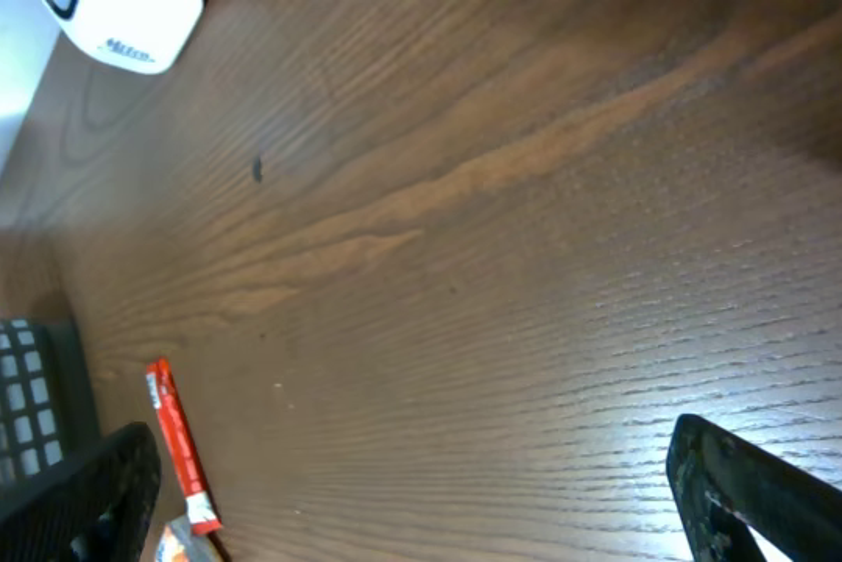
To land the fingertips on the thin red packet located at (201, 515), translate the gripper 177mm to the left, 298mm down and 239mm forward.
